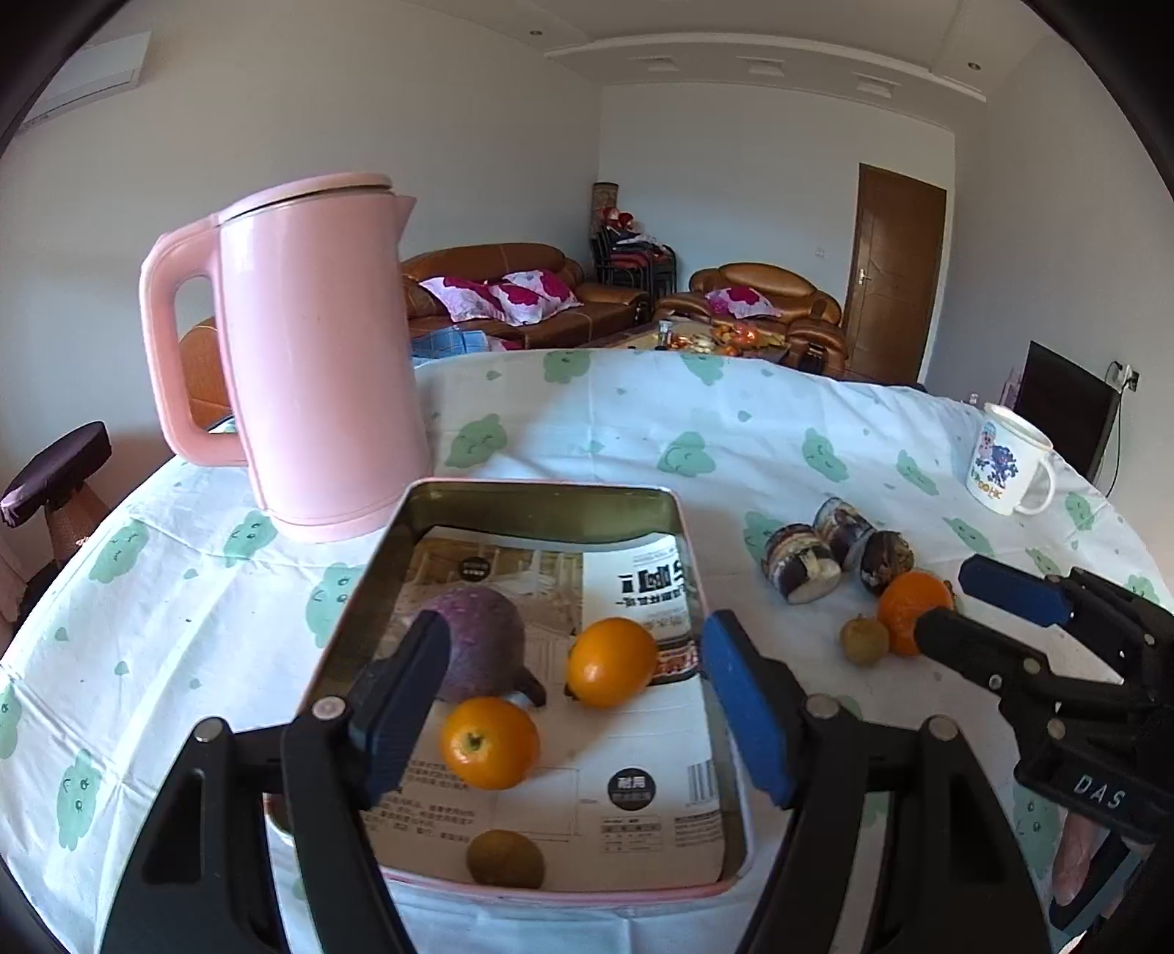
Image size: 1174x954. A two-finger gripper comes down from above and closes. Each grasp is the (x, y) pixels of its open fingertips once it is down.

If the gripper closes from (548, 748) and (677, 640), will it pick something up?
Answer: No

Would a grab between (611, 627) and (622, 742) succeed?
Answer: Yes

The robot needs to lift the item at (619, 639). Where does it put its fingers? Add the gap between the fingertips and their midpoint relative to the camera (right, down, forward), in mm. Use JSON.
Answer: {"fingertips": [[560, 635], [624, 743]], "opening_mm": 63, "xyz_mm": [7, 79, 182]}

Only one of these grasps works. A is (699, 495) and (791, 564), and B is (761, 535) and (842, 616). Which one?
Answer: B

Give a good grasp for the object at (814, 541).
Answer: [[751, 534], [845, 622]]

